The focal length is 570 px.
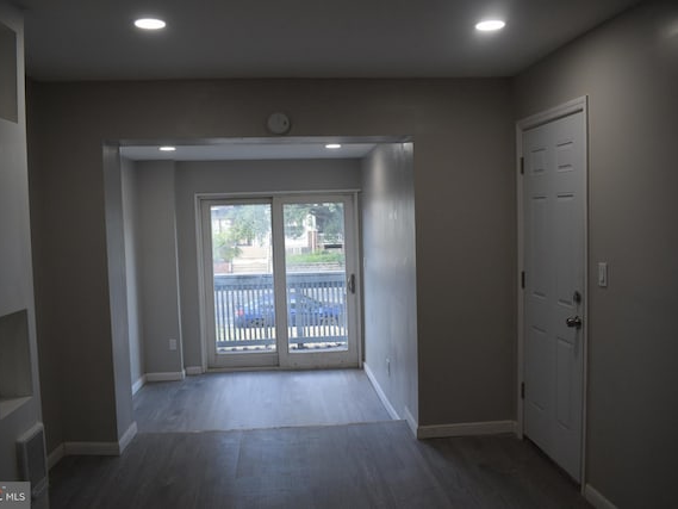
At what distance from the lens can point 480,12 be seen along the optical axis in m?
2.53

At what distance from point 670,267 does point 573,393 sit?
1.03m

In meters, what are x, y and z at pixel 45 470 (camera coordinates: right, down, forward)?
(-1.22, 0.90, 2.36)

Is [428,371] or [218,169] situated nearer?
[428,371]

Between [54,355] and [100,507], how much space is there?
1065mm

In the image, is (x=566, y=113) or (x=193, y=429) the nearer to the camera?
(x=566, y=113)

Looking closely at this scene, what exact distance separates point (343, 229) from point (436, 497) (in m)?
4.14

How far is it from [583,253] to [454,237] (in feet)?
3.12

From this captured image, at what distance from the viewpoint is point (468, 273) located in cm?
374

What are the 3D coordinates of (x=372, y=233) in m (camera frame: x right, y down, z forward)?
(0.33, -0.22, 5.76)

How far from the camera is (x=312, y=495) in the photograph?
3033 mm

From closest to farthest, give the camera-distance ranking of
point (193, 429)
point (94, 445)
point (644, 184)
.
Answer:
point (644, 184)
point (94, 445)
point (193, 429)

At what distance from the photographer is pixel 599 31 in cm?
273

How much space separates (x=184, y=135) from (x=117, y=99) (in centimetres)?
46

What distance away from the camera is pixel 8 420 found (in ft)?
7.03

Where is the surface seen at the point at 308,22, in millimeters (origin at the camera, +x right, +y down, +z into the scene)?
(-140, -1045, 2566)

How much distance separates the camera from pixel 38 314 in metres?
3.41

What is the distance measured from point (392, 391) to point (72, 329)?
8.57ft

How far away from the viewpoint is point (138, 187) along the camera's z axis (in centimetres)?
622

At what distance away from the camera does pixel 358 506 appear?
2.91 m

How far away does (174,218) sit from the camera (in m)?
6.29

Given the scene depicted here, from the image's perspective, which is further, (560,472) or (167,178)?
(167,178)

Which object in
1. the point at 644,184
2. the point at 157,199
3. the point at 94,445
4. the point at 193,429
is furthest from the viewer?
the point at 157,199
